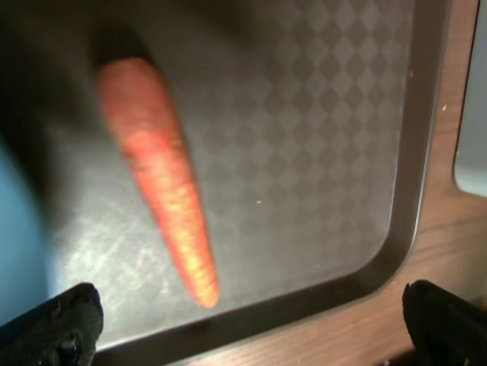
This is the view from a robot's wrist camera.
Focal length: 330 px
The carrot at (133,93) on the left side of the tool? Answer yes or no. yes
How far in front of the tool tip does the carrot at (133,93) sit along the gripper's axis, ignoring sideways offset? No need to be exact. about 2 inches
